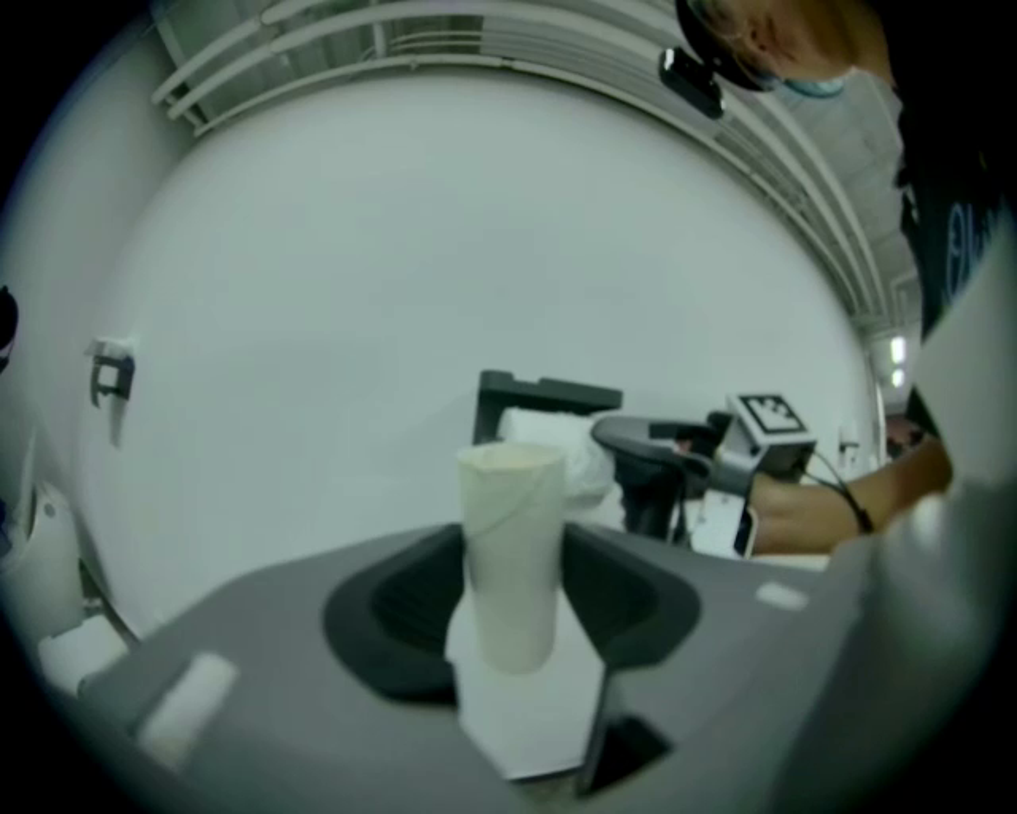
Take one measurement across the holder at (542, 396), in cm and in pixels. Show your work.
True size ≈ 18.3 cm
Edges: (475, 407), (618, 407)
Size in pixels = 618 - 475 = 143 px
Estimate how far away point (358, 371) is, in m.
0.31
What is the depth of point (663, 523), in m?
0.16
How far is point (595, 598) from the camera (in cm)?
6.7
